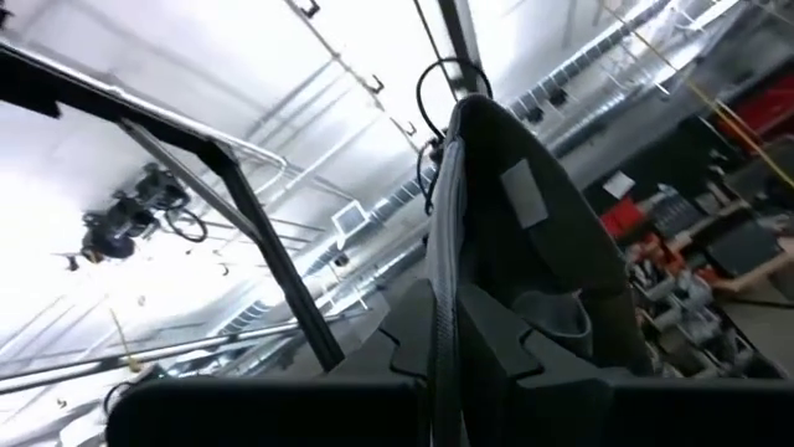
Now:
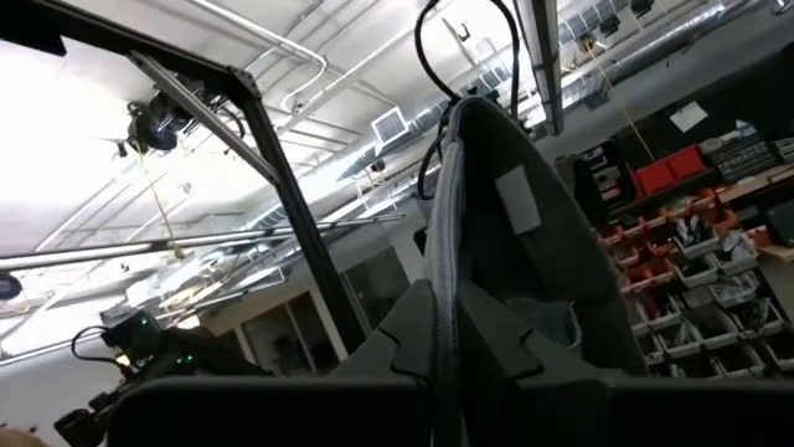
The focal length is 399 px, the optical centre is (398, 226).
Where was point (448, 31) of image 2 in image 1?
[397, 128]
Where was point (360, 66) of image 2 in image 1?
[318, 164]
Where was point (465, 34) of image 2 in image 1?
[412, 130]
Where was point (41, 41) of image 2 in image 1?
[37, 104]
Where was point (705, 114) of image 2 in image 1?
[631, 181]
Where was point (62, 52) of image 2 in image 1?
[57, 114]
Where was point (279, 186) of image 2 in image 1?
[261, 243]
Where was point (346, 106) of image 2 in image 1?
[306, 203]
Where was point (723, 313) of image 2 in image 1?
[698, 351]
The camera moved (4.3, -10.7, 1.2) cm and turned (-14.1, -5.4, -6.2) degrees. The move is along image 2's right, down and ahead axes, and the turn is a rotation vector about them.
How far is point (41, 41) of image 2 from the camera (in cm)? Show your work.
In image 1: (37, 104)
Lens distortion: small
Without the rotation = (37, 104) rotated by (14.1, 5.4, 6.2) degrees = (83, -39)
Disparity in y = -39 - 41 = -80 px
Pixels from centre = -39 - 226 = -265 px
Depth = (focal length * move down - pixels from centre * move ahead) / disparity = (399 * (-10.7) - (-265) * 1.2) / (-80) = (-4269.3 - (-318)) / (-80) = -3951.3 / (-80) = 49.4 cm
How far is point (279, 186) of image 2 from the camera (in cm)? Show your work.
In image 1: (261, 243)
Lens distortion: small
Without the rotation = (261, 243) rotated by (14.1, 5.4, 6.2) degrees = (303, 132)
Disparity in y = 132 - 186 = -54 px
Pixels from centre = 132 - 226 = -94 px
Depth = (focal length * move down - pixels from centre * move ahead) / disparity = (399 * (-10.7) - (-94) * 1.2) / (-54) = (-4269.3 - (-112.8)) / (-54) = -4156.5 / (-54) = 77.0 cm
